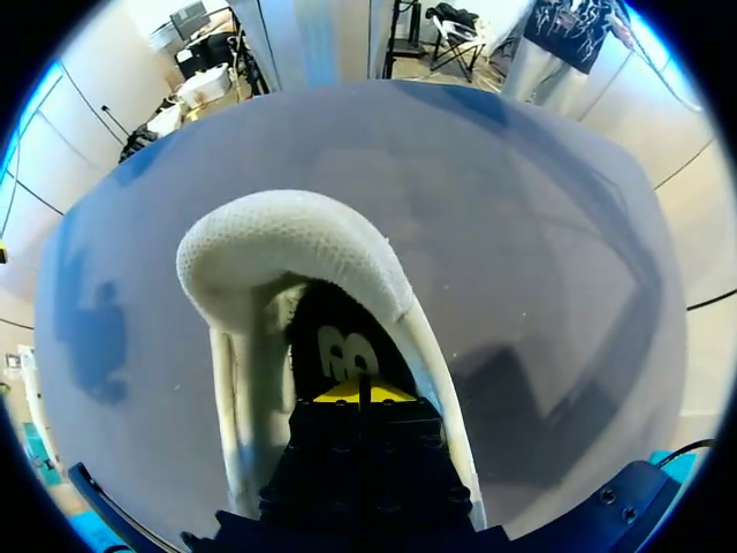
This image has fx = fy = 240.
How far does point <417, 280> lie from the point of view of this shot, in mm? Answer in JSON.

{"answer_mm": 158}

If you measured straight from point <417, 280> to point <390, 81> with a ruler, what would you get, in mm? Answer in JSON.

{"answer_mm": 244}

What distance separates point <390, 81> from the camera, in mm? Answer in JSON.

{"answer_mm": 215}

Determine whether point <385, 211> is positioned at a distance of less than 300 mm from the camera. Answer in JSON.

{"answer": true}

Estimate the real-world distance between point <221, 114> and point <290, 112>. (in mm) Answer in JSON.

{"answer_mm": 100}

